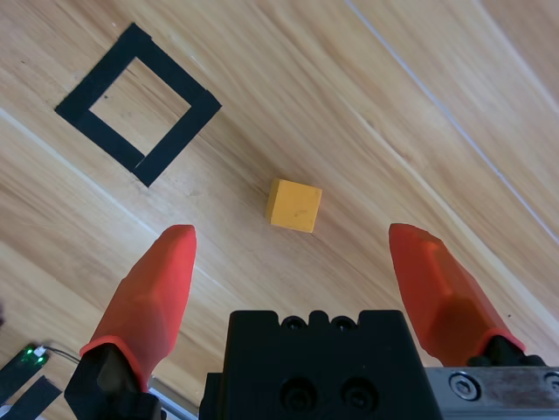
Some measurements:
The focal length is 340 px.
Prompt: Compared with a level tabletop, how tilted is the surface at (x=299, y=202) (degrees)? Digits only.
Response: 1

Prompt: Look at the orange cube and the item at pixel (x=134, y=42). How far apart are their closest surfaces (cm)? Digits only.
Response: 8.0

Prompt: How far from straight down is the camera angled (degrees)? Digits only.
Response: 12

